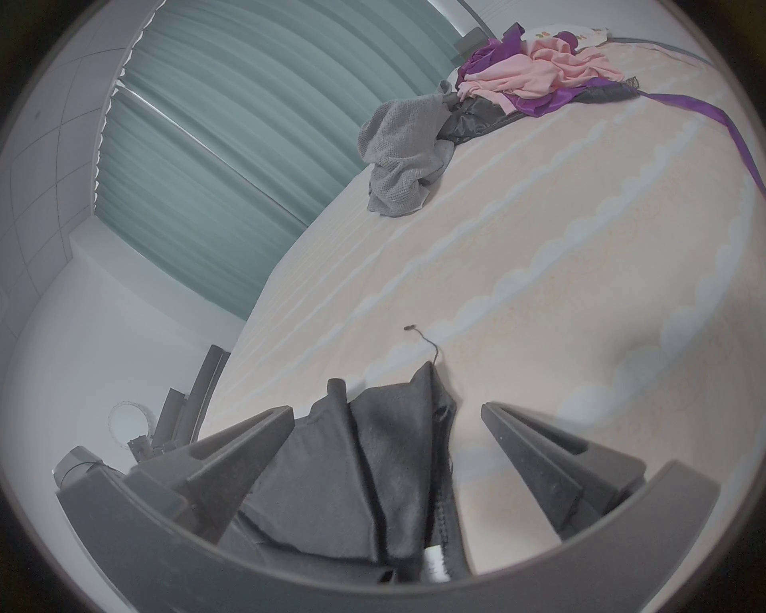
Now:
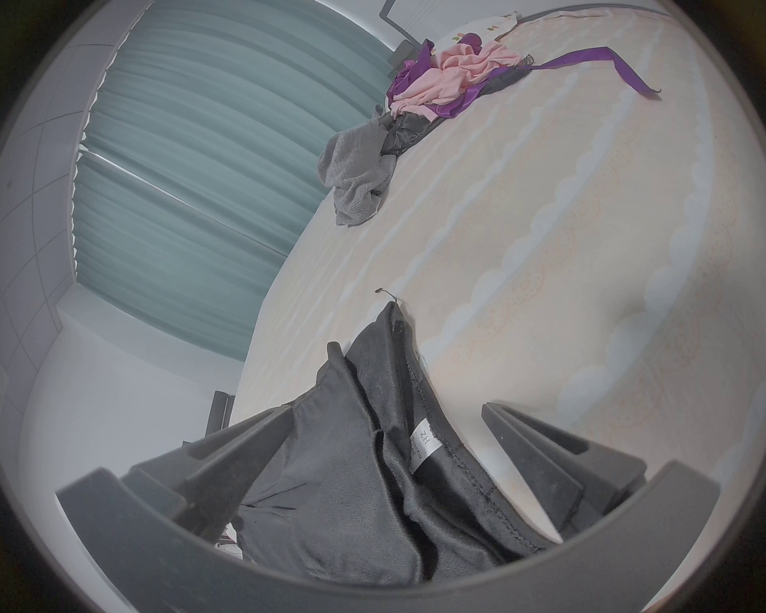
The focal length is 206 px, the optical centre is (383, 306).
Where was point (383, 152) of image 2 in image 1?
[440, 136]
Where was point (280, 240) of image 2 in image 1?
[303, 208]
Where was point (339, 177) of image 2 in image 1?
[383, 154]
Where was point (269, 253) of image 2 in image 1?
[289, 220]
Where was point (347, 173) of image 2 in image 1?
[394, 150]
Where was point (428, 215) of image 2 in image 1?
[501, 240]
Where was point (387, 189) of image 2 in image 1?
[438, 181]
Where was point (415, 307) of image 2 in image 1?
[462, 384]
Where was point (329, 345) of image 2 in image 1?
[332, 381]
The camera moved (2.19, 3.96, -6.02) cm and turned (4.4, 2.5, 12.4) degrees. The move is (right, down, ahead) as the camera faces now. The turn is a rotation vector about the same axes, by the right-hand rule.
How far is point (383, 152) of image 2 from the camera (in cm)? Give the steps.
Same point in image 1: (440, 136)
Lens distortion: too large to triangulate
Depth by eye ≈ 36.6 cm
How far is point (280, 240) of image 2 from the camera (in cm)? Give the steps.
Same point in image 1: (303, 208)
Lens distortion: too large to triangulate
Depth by eye ≈ 154.7 cm
